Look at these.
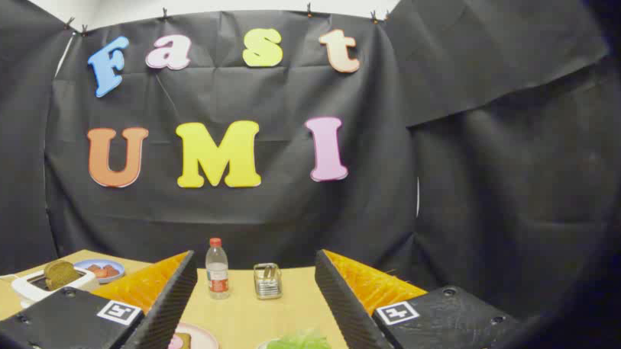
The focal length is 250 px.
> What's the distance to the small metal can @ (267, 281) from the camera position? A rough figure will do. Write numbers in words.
six hundred thirty-nine millimetres
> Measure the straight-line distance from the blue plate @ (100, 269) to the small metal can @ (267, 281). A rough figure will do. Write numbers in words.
five hundred sixty-six millimetres
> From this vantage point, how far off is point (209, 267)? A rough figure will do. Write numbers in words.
five hundred eighty millimetres
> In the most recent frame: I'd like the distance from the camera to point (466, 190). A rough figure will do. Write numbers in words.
eight hundred nine millimetres
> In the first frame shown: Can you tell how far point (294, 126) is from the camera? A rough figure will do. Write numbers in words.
one thousand forty-seven millimetres
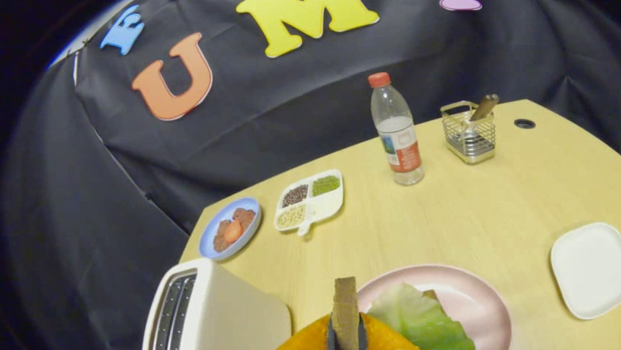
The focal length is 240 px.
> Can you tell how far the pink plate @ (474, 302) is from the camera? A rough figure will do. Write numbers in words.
one hundred seventy-six millimetres
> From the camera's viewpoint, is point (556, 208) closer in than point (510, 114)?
yes
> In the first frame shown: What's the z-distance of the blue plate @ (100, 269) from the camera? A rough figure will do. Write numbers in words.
five hundred twenty-seven millimetres
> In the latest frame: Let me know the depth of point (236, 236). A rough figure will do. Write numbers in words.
four hundred ninety-three millimetres
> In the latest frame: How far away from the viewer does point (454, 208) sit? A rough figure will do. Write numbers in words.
three hundred twenty-two millimetres
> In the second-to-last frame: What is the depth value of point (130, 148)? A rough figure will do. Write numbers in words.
eight hundred fifty-three millimetres
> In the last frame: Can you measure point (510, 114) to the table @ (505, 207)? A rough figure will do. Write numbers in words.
four hundred sixteen millimetres
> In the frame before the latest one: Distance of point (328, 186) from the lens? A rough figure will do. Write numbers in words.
one thousand sixty-nine millimetres
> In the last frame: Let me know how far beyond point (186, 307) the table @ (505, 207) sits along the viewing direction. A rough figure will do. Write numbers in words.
ninety-six millimetres
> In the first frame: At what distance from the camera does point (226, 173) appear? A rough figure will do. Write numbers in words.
nine hundred eighty-six millimetres
